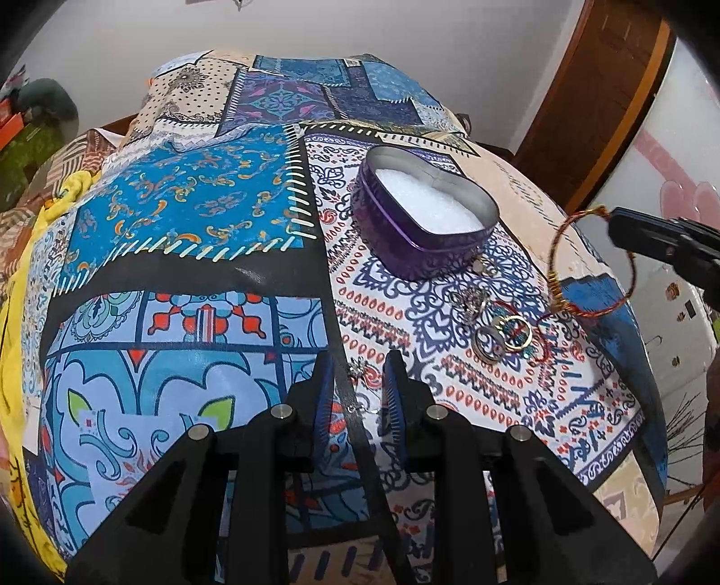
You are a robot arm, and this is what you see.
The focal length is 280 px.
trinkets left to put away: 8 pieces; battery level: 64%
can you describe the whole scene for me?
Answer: a colorful patchwork-print cloth covers a surface in a room with pale walls and a brown door at the back right. a purple tin with a white inside sits open on the cloth, with rings and other small trinkets beside it. black gripper jaws reach in from the bottom, and another dark gripper on the right holds a thin loop.
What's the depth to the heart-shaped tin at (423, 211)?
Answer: It's about 16.4 centimetres away.
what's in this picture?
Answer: a robot gripper is over a surface covered in patchwork-patterned cloth, with an open tin and some small jewelry on it.
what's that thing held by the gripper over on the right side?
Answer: it's a thin reddish and gold loop that looks like a bracelet.
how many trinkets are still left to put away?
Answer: there are 8 pieces left to put away.
